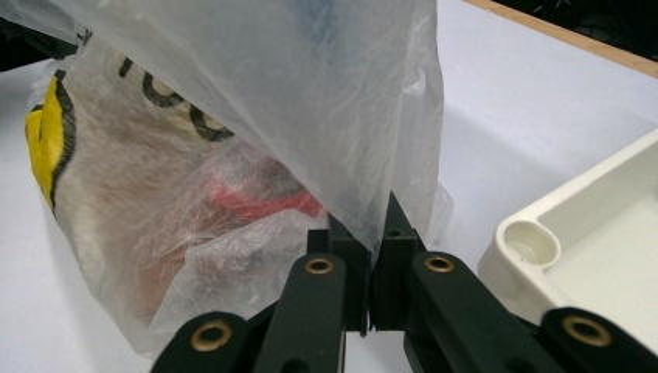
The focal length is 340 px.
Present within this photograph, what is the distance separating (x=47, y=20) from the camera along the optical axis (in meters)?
0.246

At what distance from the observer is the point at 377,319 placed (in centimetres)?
7.9

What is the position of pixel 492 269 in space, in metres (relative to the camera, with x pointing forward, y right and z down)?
(0.114, 0.056, 0.028)

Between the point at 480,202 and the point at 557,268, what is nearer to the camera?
the point at 557,268

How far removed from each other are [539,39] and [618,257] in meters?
0.241

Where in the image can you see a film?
[373,226]

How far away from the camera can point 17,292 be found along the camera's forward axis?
193 mm

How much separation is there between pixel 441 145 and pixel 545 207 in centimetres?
14.1

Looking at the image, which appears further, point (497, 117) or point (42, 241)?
point (497, 117)

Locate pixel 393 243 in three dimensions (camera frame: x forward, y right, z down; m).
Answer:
(0.076, 0.015, 0.012)

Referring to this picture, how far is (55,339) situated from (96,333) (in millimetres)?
22

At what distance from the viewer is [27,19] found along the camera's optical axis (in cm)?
24.2

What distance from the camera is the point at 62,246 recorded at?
211mm

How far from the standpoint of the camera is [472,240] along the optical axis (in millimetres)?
198

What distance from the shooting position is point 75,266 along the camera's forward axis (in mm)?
201

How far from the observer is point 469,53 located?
0.322 m

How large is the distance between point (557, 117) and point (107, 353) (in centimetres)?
33.4

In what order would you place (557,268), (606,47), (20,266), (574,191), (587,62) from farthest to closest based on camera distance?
(606,47) > (587,62) > (20,266) > (557,268) > (574,191)
